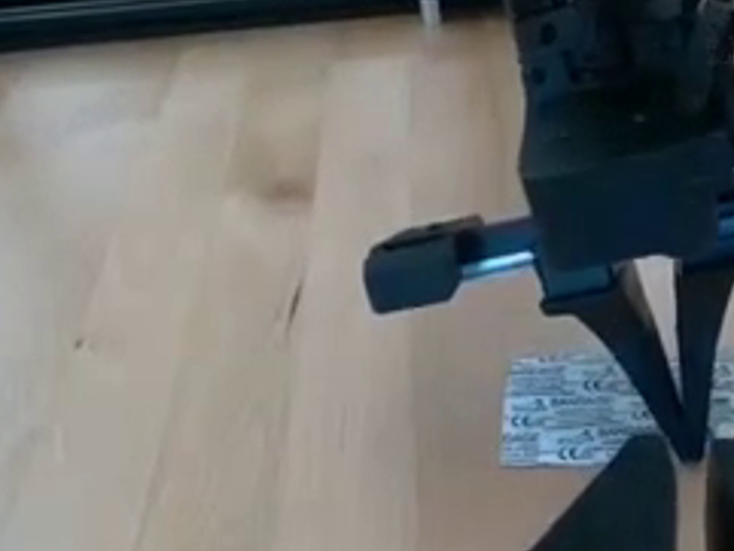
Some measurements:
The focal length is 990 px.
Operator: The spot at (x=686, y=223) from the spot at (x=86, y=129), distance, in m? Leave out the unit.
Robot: 0.43
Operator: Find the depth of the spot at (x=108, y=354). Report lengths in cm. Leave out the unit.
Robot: 44
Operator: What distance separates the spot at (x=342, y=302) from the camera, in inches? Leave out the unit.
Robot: 17
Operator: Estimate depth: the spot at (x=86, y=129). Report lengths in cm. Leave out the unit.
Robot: 60
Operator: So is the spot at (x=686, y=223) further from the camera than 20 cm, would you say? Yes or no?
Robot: Yes.
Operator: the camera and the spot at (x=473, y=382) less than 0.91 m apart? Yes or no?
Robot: Yes.
